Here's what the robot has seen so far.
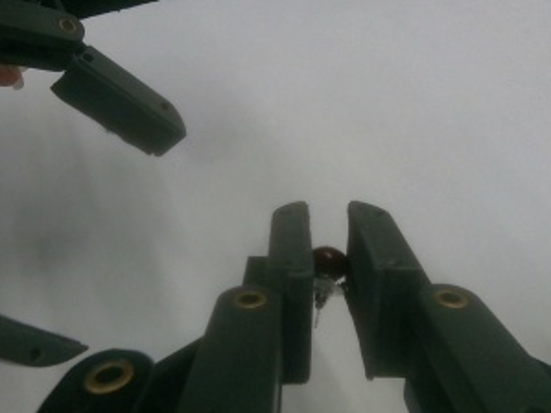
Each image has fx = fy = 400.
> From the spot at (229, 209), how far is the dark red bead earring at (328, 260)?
roughly 10.0 cm
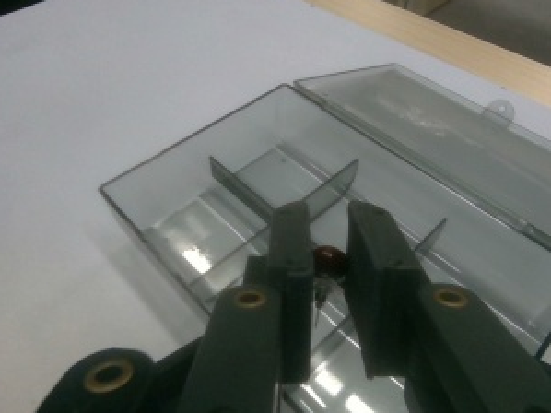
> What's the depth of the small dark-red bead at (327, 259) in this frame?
roughly 9.4 cm
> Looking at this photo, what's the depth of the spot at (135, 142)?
roughly 28.2 cm
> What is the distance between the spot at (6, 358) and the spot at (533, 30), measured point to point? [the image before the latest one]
roughly 31.9 cm
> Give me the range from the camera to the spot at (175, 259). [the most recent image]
roughly 21.8 cm
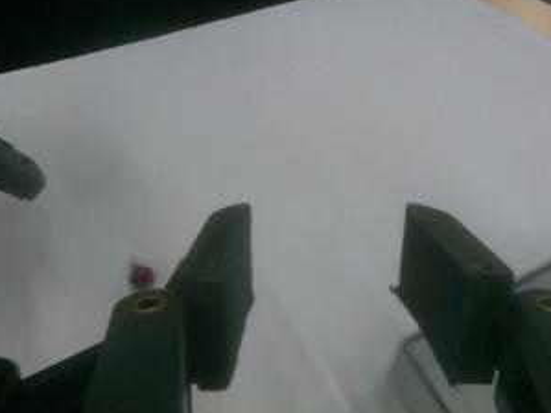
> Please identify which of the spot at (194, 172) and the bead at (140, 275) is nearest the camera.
the bead at (140, 275)
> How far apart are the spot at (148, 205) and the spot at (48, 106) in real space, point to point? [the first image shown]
roughly 10.0 cm
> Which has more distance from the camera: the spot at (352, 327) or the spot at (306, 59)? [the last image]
the spot at (306, 59)
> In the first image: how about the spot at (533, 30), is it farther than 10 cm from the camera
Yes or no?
yes
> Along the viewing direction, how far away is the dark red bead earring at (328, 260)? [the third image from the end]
roughly 9.4 cm
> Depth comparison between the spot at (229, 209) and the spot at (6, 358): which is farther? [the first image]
the spot at (229, 209)
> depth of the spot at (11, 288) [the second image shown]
roughly 21.4 cm
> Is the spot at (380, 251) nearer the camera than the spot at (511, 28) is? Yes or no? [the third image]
yes
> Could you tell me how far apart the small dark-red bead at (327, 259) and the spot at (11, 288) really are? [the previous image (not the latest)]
roughly 19.4 cm
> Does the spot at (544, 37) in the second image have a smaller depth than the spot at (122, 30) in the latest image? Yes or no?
no
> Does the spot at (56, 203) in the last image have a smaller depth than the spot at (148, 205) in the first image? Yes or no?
no
